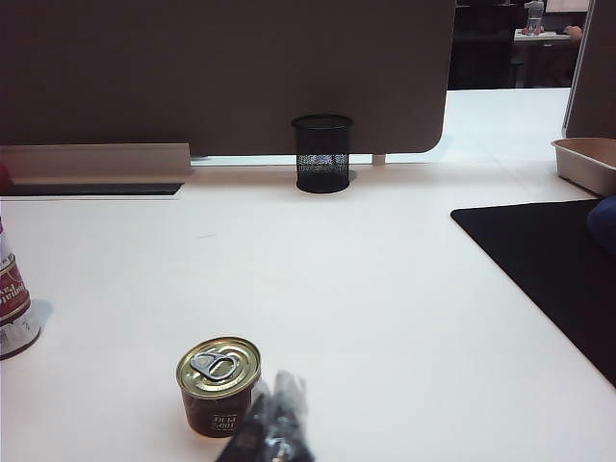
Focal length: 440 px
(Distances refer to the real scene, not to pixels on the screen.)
Length of the straight line joining the point at <433, 243> and the point at <465, 397>? 0.224 m.
Length of the straight line joining the point at <412, 280> and the point at <275, 105>? 0.408 m.
Length of the straight line joining the point at <434, 423> and the point at <369, 362>? 0.066 m.
Is the point at <369, 362> further away from the camera than the point at <434, 423>? Write 1 for yes and 0 for no. 1
What depth would a depth sensor at the camera report for the point at <465, 397>? 0.302 m.
Which is closer: the point at <412, 280>, the point at <433, 243>? The point at <412, 280>.
